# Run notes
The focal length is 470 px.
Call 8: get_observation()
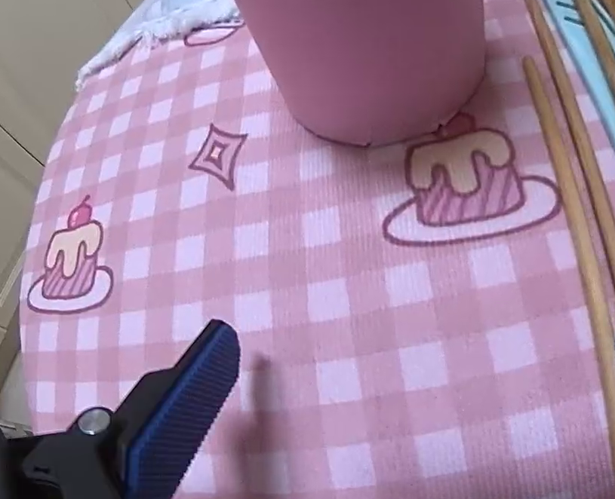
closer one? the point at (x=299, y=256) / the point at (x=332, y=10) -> the point at (x=332, y=10)
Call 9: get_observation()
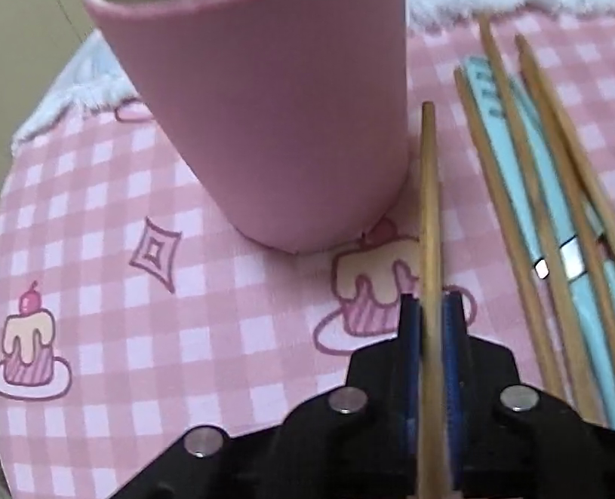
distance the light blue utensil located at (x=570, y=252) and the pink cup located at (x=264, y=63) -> 4.8 inches
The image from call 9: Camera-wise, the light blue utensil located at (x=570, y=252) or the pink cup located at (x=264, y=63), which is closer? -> the pink cup
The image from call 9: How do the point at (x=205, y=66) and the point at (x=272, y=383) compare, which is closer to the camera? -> the point at (x=205, y=66)
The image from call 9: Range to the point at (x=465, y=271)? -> 6.1 inches
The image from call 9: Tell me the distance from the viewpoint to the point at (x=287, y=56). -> 3.4 inches
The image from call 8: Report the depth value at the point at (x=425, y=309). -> 5.0 inches
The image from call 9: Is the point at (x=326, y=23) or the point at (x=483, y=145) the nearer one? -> the point at (x=326, y=23)
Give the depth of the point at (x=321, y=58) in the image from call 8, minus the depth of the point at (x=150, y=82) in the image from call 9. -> 1.0 inches
